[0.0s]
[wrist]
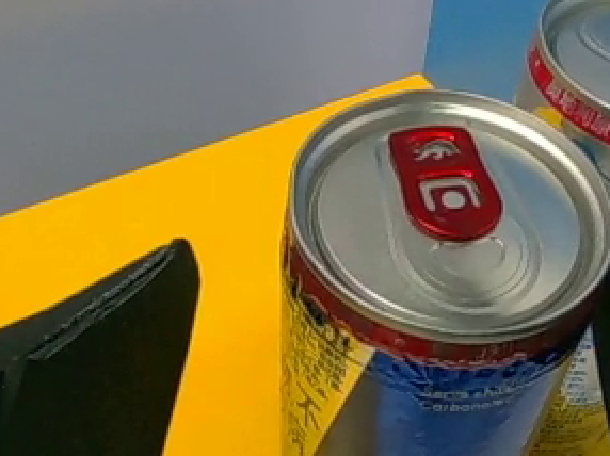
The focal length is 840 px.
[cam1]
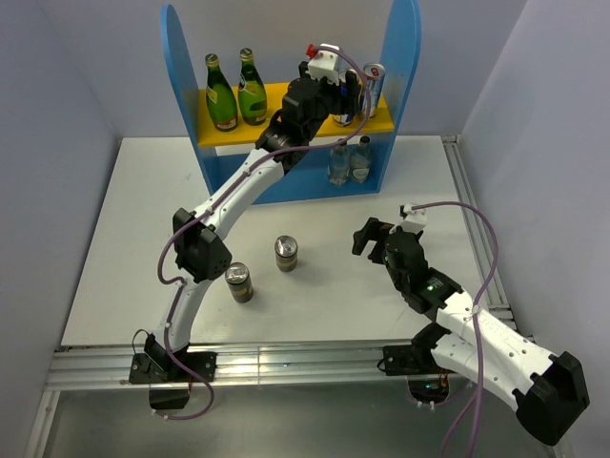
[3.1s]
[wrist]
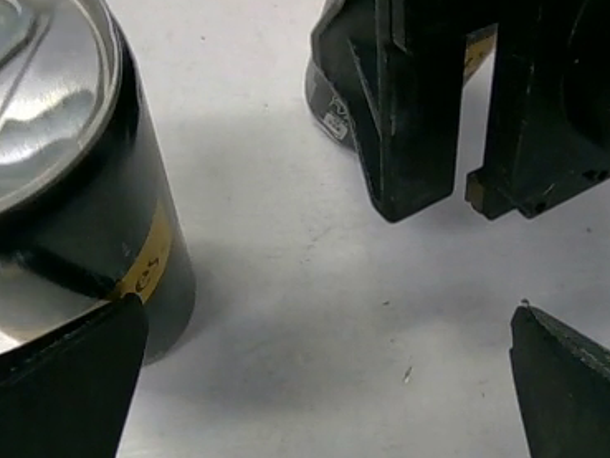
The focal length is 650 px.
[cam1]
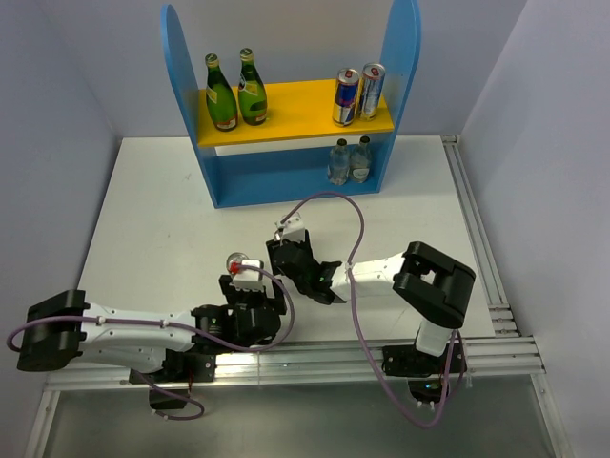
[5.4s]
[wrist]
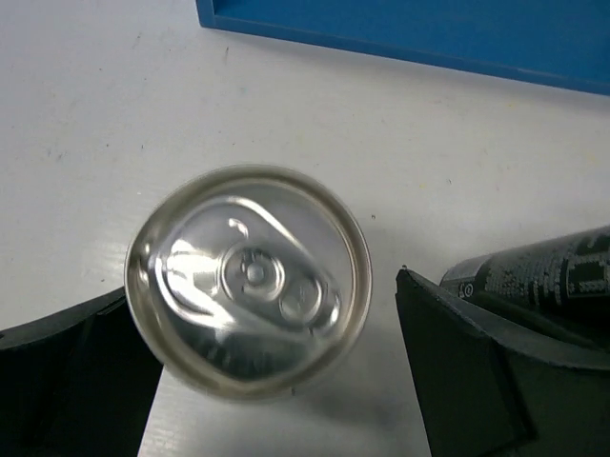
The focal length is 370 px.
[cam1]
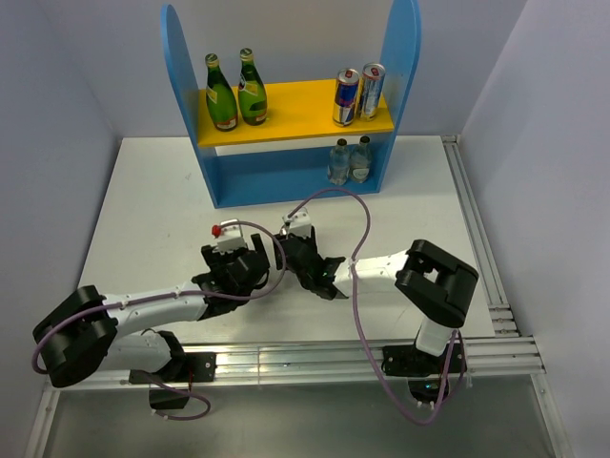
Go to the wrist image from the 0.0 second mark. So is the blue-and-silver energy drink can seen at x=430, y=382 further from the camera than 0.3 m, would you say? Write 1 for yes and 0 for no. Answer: 0
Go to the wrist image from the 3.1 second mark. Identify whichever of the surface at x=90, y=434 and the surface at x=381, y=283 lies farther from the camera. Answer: surface at x=381, y=283
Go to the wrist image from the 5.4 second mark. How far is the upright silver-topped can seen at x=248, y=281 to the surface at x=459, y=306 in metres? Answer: 0.057
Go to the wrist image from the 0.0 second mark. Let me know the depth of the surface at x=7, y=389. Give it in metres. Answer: 0.091
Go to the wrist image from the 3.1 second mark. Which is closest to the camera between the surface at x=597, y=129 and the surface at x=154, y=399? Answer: surface at x=597, y=129
